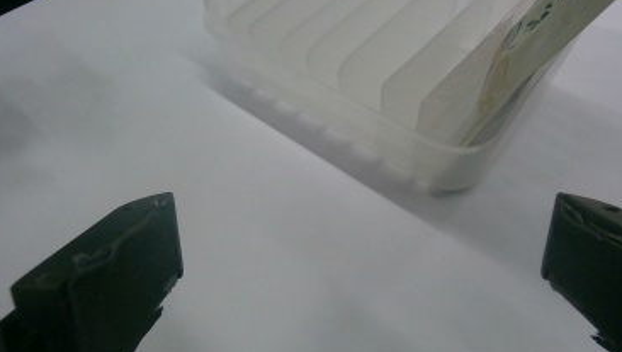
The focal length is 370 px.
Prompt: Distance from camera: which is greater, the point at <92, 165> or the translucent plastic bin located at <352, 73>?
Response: the point at <92, 165>

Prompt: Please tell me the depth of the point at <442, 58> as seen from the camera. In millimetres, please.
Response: 217 millimetres

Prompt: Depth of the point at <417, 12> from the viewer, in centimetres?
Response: 26.1 centimetres

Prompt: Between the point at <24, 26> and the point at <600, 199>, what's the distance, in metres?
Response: 0.548 metres

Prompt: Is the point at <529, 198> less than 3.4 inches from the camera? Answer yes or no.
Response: no

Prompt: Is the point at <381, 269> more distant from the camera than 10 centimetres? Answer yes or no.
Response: yes

